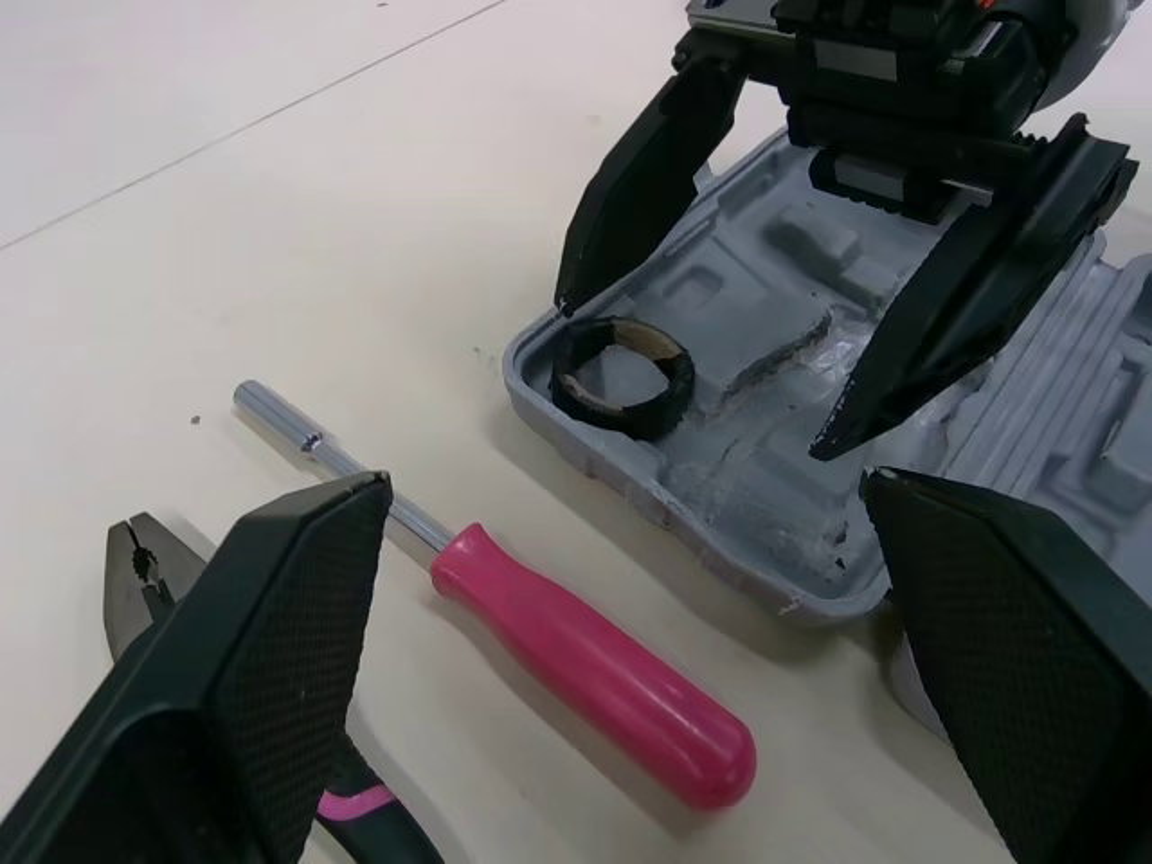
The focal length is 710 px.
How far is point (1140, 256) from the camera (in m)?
0.248
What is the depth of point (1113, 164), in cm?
12.9
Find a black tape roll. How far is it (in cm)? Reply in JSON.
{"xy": [654, 418], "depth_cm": 20.0}
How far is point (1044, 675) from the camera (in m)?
0.064
